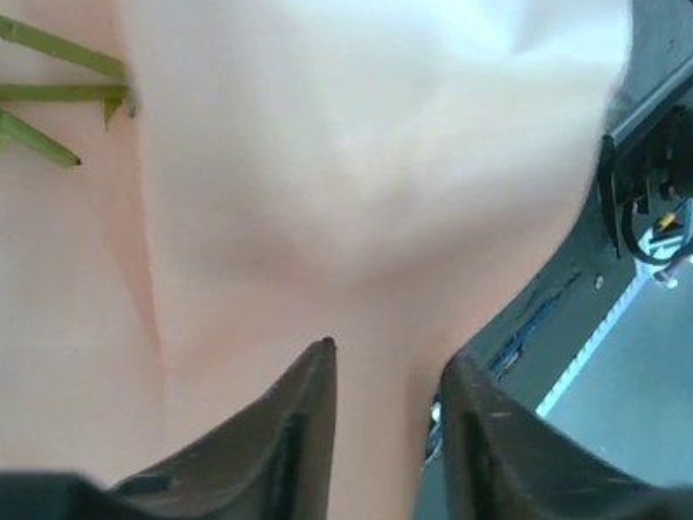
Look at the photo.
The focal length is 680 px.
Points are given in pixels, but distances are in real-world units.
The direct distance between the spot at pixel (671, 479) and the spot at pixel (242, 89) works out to 0.58 metres.
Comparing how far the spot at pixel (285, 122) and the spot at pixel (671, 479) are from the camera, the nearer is the spot at pixel (285, 122).
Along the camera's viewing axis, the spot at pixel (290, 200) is 0.23 metres out.
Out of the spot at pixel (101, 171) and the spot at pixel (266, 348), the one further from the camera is the spot at pixel (266, 348).
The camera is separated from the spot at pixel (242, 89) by 0.21 metres.
